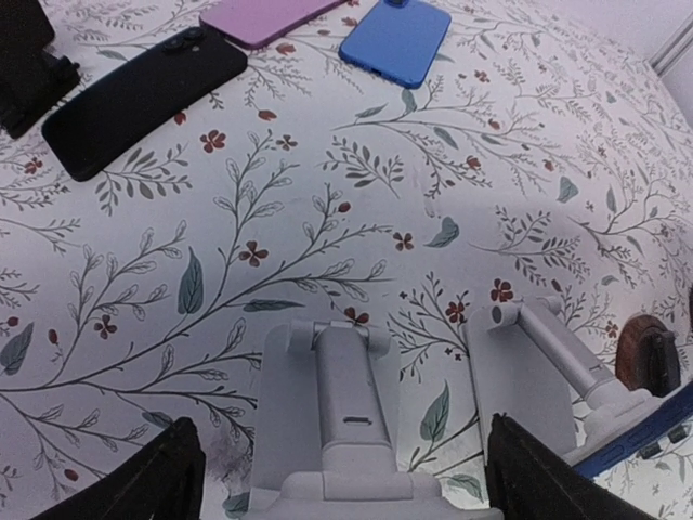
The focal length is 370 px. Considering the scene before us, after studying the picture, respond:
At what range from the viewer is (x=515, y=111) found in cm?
28.0

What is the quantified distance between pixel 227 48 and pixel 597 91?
40.7 cm

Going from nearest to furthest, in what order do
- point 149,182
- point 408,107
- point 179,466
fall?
point 179,466
point 149,182
point 408,107

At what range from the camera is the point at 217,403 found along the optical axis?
0.513 ft

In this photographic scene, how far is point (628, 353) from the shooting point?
0.673ft

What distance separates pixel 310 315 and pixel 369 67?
7.51 inches

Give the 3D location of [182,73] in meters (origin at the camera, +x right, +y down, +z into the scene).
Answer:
(-0.112, -0.126, 0.220)

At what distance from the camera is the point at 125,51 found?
227mm

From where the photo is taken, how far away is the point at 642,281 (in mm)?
242

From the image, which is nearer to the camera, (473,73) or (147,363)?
(147,363)

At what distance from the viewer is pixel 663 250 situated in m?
0.264

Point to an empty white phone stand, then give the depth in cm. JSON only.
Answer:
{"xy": [338, 403], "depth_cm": 10.9}

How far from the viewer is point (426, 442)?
0.167 metres

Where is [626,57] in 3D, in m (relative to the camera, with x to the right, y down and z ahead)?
(0.477, -0.331, 0.434)

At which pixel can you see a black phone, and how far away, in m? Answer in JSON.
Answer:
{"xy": [141, 92], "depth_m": 0.208}

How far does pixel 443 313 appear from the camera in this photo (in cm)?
19.6

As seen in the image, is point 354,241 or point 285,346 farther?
point 354,241

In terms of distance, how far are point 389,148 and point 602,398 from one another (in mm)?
187

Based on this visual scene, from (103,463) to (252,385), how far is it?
88mm
